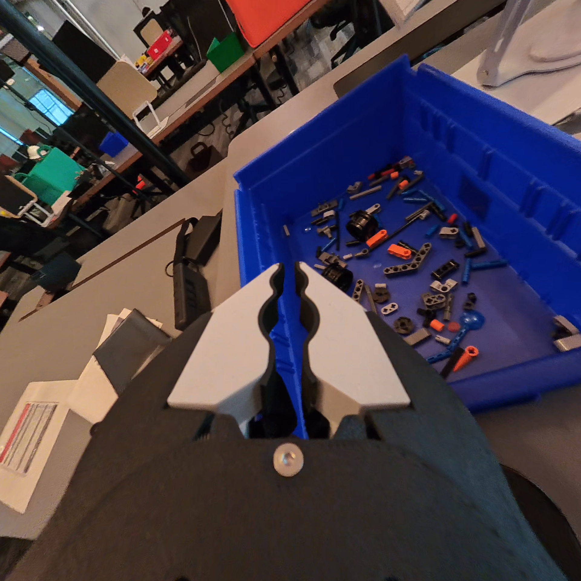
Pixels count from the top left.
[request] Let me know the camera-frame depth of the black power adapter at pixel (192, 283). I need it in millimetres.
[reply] It's roughly 405 millimeters from the lens.
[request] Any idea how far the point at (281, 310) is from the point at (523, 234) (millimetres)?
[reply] Around 192 millimeters.
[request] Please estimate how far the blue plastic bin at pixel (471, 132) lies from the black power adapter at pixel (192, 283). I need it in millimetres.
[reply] It comes to 388 millimeters.
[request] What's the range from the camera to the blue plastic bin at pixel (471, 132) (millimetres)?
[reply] 187 millimeters from the camera.
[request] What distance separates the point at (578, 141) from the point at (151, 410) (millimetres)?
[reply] About 219 millimeters.
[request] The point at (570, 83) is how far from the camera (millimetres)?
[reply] Looks like 244 millimeters.
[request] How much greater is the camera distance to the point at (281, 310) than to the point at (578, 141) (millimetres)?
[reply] 105 millimeters.
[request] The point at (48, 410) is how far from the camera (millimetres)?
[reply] Roughly 526 millimeters.
